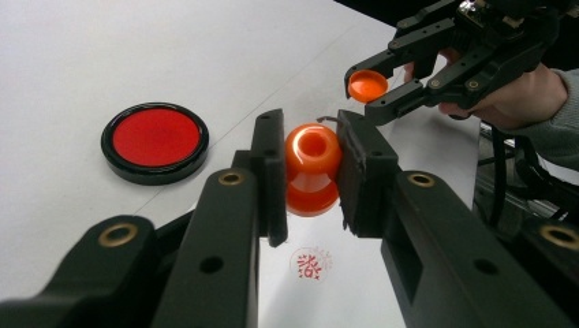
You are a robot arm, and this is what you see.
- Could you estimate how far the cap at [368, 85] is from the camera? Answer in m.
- Around 0.205 meters.
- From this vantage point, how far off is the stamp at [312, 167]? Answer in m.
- Around 0.102 meters.
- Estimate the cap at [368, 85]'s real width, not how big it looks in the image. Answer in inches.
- Around 1.1 inches.
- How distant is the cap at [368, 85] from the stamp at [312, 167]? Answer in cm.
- Around 12.7 centimeters.
